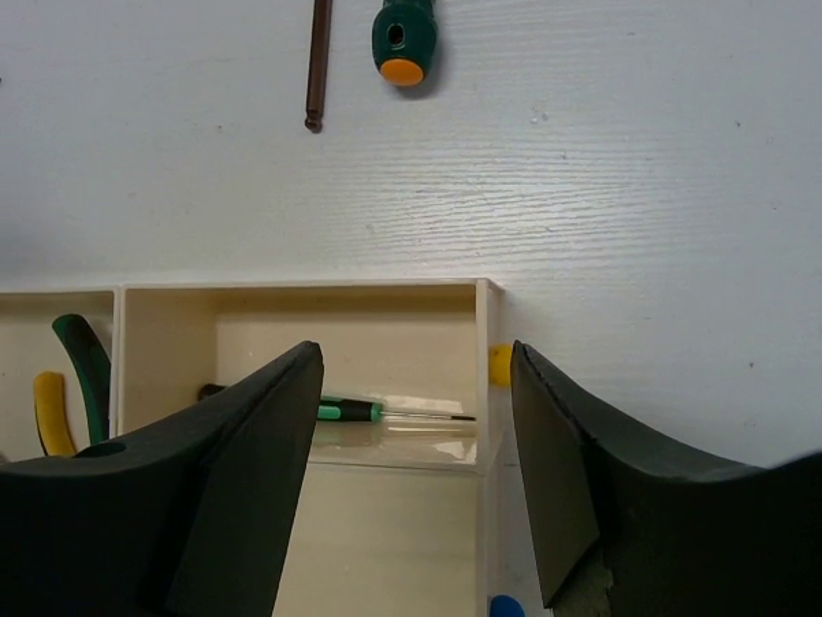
Am I, at my fingertips, closer than 30 centimeters to the screwdriver at (333, 408)?
Answer:
Yes.
